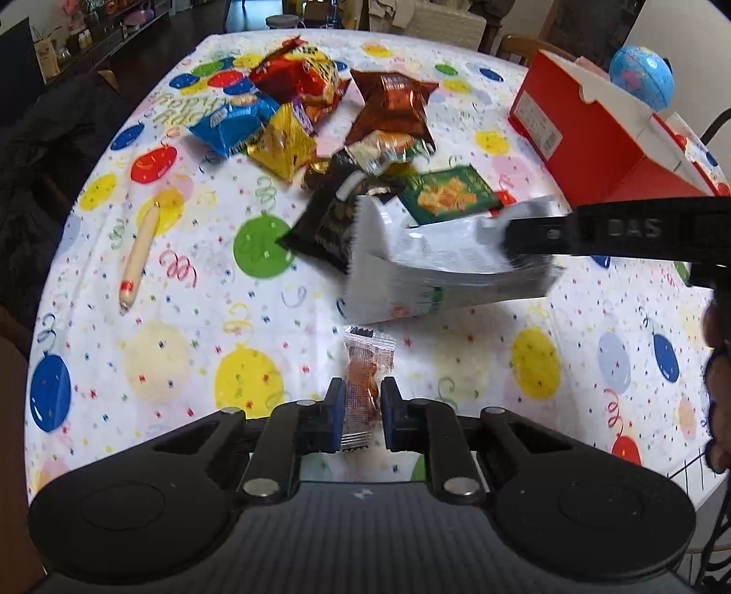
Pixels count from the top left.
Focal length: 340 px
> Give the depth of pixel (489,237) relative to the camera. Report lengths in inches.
6.5 in, roughly.
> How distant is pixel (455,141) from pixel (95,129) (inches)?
approx 19.2 in
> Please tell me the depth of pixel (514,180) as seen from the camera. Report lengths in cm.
It's 29.5 cm away.
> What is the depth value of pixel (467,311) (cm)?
Somewhere near 21.6 cm.
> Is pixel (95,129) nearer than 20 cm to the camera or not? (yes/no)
no
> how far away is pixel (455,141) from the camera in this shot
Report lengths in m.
The depth is 0.311 m.
